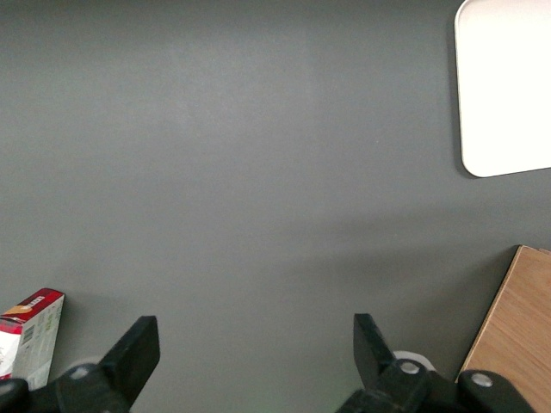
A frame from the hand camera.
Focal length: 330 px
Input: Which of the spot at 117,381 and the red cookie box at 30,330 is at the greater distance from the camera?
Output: the red cookie box at 30,330
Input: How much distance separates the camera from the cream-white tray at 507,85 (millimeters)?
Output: 502 mm
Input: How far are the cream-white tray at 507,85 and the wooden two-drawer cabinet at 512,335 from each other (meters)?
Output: 0.379 m
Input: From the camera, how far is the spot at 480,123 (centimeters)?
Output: 51.4 cm
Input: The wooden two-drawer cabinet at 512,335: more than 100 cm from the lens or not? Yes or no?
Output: no
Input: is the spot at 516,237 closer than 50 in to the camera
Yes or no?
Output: yes
